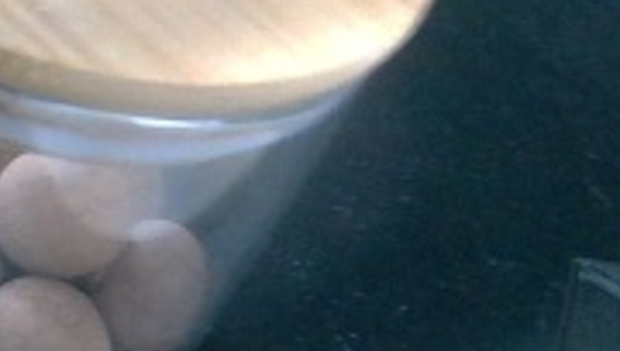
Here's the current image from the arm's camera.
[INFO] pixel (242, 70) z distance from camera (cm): 6.1
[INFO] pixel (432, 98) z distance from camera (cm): 21.6
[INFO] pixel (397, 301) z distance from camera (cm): 16.7
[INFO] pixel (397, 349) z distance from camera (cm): 15.9
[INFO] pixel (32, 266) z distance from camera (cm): 8.3
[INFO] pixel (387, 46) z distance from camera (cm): 7.1
